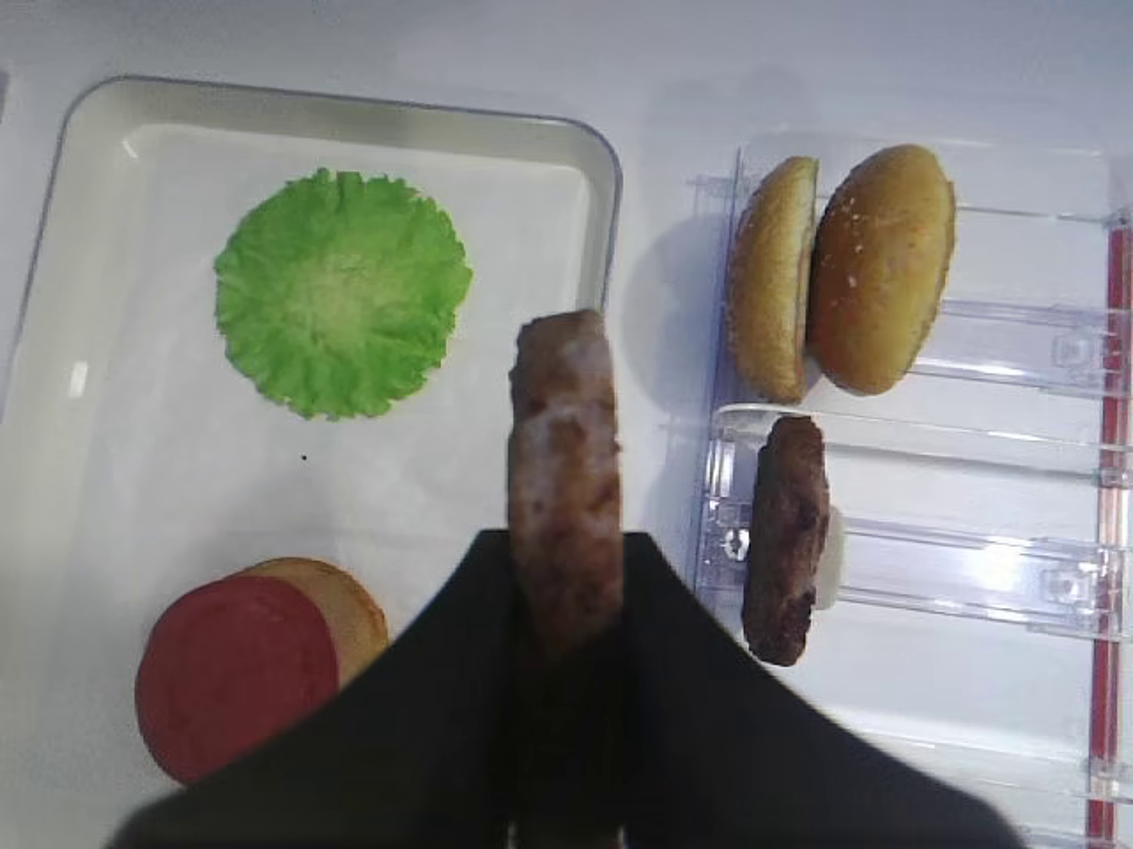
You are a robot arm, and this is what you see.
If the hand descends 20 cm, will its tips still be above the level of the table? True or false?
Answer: True.
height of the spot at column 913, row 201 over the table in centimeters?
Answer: 10.0 cm.
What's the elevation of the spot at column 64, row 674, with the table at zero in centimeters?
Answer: 0.0 cm.
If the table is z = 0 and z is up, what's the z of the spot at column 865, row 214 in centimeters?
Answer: 9.0 cm.
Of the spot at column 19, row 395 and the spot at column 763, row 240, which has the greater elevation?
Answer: The spot at column 763, row 240.
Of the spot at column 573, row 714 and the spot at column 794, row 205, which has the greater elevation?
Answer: The spot at column 573, row 714.
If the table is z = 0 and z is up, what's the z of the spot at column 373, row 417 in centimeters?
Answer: 0.0 cm.
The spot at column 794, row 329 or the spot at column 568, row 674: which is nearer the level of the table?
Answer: The spot at column 794, row 329.
